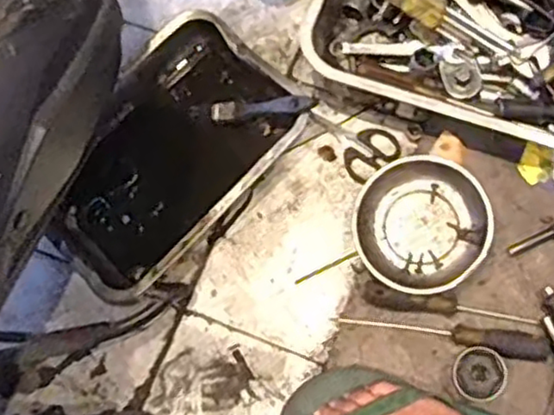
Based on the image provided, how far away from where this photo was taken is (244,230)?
0.805 meters

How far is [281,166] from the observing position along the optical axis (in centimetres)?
80.7

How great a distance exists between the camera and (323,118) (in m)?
0.811

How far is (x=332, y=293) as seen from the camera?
2.504 feet

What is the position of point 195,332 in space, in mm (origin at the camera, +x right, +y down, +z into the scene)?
(-88, 139, 783)

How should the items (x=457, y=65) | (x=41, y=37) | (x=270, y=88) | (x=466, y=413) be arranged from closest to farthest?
(x=41, y=37) < (x=466, y=413) < (x=457, y=65) < (x=270, y=88)

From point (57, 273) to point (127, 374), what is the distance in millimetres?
147

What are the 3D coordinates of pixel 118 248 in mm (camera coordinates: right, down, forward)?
(-176, 46, 813)

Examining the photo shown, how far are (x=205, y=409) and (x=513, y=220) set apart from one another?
1.293 ft

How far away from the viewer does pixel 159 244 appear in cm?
82.1

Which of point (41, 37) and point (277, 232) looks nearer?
point (41, 37)

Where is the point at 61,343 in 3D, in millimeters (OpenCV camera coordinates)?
(-219, 141, 754)

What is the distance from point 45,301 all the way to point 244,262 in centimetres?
23.0

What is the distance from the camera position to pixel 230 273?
79.4cm

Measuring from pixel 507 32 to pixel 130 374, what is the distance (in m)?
0.570

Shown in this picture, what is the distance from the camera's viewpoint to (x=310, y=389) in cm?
72.0

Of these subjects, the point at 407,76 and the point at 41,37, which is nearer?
the point at 41,37

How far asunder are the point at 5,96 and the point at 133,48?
0.379 metres

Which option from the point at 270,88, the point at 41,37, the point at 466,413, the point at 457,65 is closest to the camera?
the point at 41,37

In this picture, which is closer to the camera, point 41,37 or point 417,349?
point 41,37

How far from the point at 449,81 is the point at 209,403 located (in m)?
0.445

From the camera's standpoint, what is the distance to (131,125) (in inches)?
33.27

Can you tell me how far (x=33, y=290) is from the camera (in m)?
0.824
